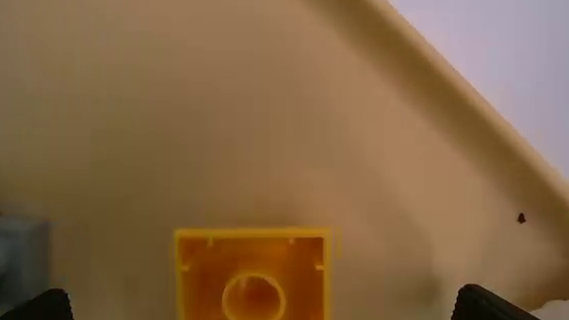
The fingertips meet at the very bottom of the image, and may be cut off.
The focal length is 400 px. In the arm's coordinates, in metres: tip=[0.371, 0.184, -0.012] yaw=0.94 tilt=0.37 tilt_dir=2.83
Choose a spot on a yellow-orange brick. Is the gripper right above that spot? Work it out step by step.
Yellow-orange brick: at (253, 315)
Where the gripper would land: (264, 309)
Error right in the picture ~ -0.001 m
Error up in the picture ~ 0.001 m
Picture right, in the arm's axes = (cos(yaw), sin(yaw)) = (cos(0.94), sin(0.94)) = (0.590, 0.808)
Picture up, in the arm's axes = (-sin(yaw), cos(yaw)) = (-0.808, 0.590)
Move = error right * picture right + error up * picture up = -0.001 * (0.590, 0.808) + 0.001 * (-0.808, 0.590) = (-0.001, 0.000) m
Goal = tip + move = (0.371, 0.184) + (-0.001, 0.000) = (0.370, 0.184) m
Length of the move = sqrt((-0.001)**2 + 0.000**2) = 0.001 m
Lined up (within 0.02 m)? 0.001 < 0.02, so yes
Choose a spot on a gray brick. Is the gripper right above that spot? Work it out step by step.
Gray brick: at (8, 268)
Where the gripper would land: (264, 309)
Error right in the picture ~ -0.066 m
Error up in the picture ~ 0.007 m
Picture right, in the arm's axes = (cos(yaw), sin(yaw)) = (cos(0.94), sin(0.94)) = (0.590, 0.808)
Picture up, in the arm's axes = (-sin(yaw), cos(yaw)) = (-0.808, 0.590)
Move = error right * picture right + error up * picture up = -0.066 * (0.590, 0.808) + 0.007 * (-0.808, 0.590) = (-0.045, -0.049) m
Goal = tip + move = (0.371, 0.184) + (-0.045, -0.049) = (0.326, 0.135) m
Length of the move = sqrt((-0.045)**2 + (-0.049)**2) = 0.067 m
Lined up (within 0.02 m)? 0.067 >= 0.02, so no
